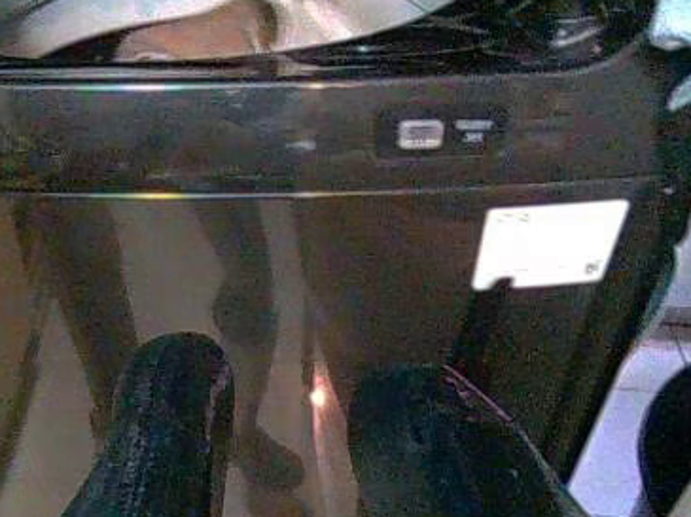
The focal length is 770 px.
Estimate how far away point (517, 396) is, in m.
0.382
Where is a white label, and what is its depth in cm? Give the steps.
Position in the image: (551, 243)
Edges: (477, 250), (615, 241)
Size in the image = sqrt((615 - 477)**2 + (250 - 241)**2) = 138 px
Actual size ~ 5.6 cm
Depth = focal length * actual size / size in the image = 770 * 5.6 / 138 = 31.2 cm
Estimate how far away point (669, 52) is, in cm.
27.9
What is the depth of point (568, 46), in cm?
29.1
